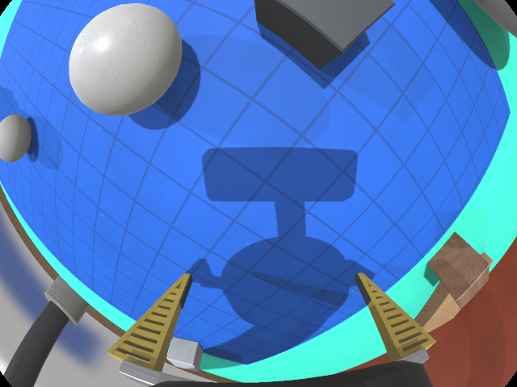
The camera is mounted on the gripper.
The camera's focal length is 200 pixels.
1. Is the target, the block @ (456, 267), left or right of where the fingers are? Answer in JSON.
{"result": "right"}
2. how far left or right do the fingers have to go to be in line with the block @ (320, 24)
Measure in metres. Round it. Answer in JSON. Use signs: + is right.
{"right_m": 0.01}
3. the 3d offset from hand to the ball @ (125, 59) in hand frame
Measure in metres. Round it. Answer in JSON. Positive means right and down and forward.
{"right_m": -0.05, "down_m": -0.10, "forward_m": -0.02}
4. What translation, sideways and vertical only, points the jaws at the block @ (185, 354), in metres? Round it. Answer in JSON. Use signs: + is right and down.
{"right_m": -0.09, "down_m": 0.14}
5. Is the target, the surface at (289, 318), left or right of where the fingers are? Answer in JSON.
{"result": "right"}
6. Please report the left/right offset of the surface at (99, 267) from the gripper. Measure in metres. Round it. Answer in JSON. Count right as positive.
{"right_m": -0.15}
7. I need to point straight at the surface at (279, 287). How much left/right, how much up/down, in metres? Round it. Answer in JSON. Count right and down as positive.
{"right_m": 0.01, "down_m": 0.03}
